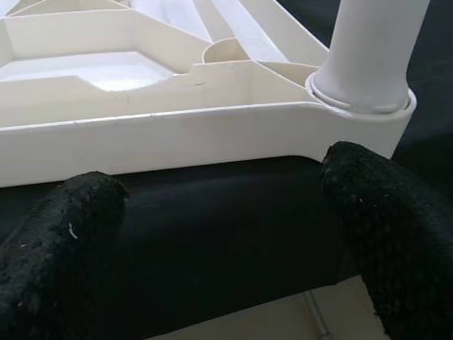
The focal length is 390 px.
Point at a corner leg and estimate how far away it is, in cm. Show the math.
Pixel: (378, 26)
Endpoints: (340, 1), (422, 22)
Span in pixels = sqrt((422 - 340)^2 + (22 - 1)^2) = 85 px
True span ≈ 3.3 cm
Distance = focal length * true span / span in pixels = 390 * 3.3 / 85 = 15.1 cm
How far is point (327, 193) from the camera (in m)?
0.096
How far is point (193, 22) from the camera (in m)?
0.343
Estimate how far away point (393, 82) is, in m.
0.165
